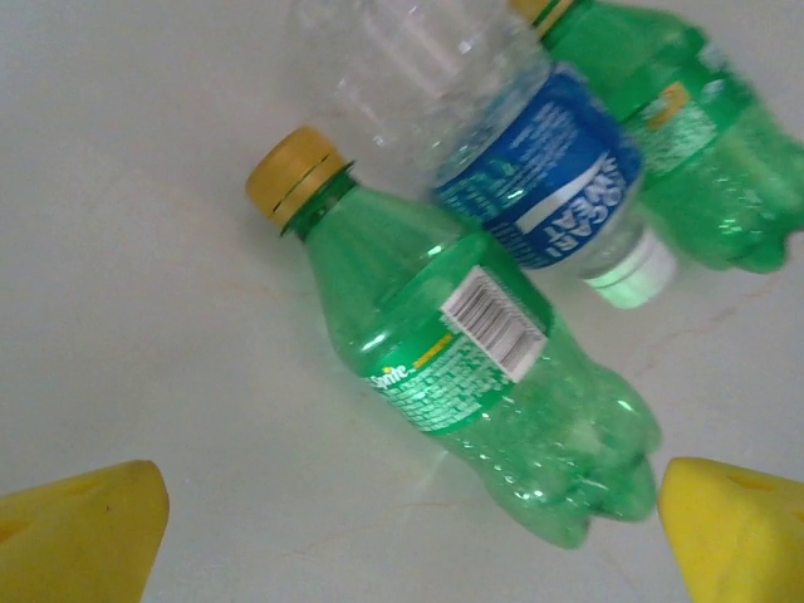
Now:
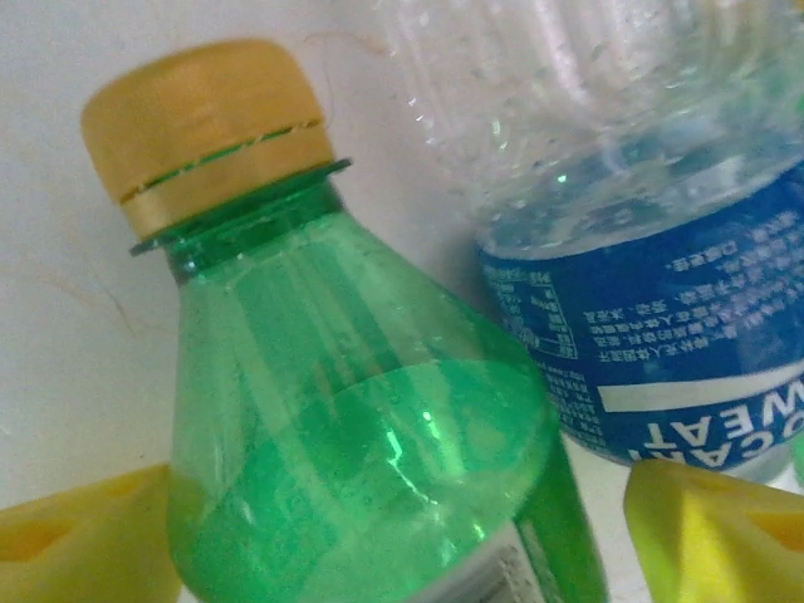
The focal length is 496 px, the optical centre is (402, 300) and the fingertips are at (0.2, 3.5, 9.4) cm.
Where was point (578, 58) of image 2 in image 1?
[432, 80]
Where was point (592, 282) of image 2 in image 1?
[484, 171]
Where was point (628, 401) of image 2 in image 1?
[530, 222]
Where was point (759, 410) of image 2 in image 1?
[589, 196]
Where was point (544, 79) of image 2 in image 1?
[422, 95]
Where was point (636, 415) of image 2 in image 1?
[537, 227]
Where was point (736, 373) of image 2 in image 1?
[568, 182]
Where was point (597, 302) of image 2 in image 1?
[490, 179]
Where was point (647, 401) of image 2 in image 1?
[537, 216]
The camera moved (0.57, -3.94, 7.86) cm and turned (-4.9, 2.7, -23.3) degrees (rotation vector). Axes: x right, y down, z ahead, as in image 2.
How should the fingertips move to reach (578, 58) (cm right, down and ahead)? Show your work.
Match in image 1: (432, 80)
Lens distortion: small
Without the rotation = (432, 80) rotated by (4.9, -2.7, 23.3) degrees = (506, 56)
Disparity in x = 506 - 578 = -72 px
Pixels from centre = 506 - 402 = 104 px
Depth = (focal length * move right - pixels from centre * move ahead) / disparity = (496 * 0.57 - 104 * 7.86) / (-72) = (282.72 - 817.44) / (-72) = -534.72 / (-72) = 7.4 cm
Right of the camera = (x - centre x) * depth / focal length = (578 - 402) * 7.4 / 496 = 2.6 cm
Down from the camera = (y - centre y) * depth / focal length = (58 - 300) * 7.4 / 496 = -3.6 cm
From the fingertips = (right, down, depth) - fingertips = (2.6, -3.6, 7.4) - (0.2, 3.5, 9.4) = (2.4, -7.1, -2.0) cm
Between the fingers? no
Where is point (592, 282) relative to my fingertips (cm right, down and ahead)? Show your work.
Match in image 1: (484, 171)
Lens distortion: small
Without the rotation = (484, 171) rotated by (4.9, -2.7, 23.3) degrees = (516, 167)
Disparity in y = 167 - 282 = -115 px
Pixels from centre = 167 - 300 = -133 px
Depth = (focal length * move down - pixels from centre * move ahead) / disparity = (496 * (-3.94) - (-133) * 7.86) / (-115) = (-1954.24 - (-1045.38)) / (-115) = -908.86 / (-115) = 7.9 cm
Right of the camera = (x - centre x) * depth / focal length = (592 - 402) * 7.9 / 496 = 3.0 cm
Down from the camera = (y - centre y) * depth / focal length = (282 - 300) * 7.9 / 496 = -0.3 cm
From the fingertips = (right, down, depth) - fingertips = (3.0, -0.3, 7.9) - (0.2, 3.5, 9.4) = (2.8, -3.8, -1.5) cm
Between the fingers? no
